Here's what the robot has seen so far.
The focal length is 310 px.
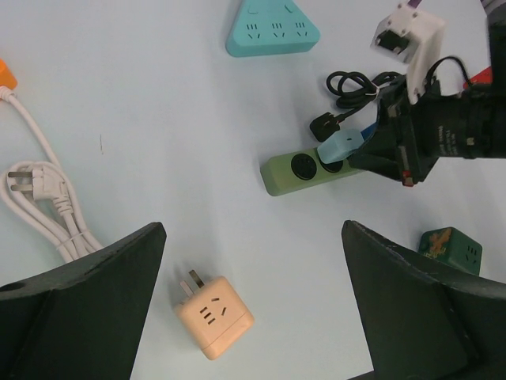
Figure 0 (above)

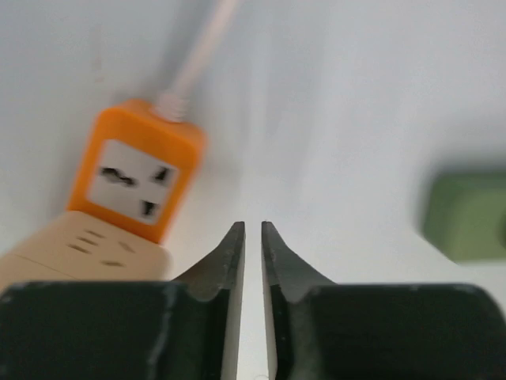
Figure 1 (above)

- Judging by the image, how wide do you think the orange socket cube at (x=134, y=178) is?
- I'd say 0.048 meters.
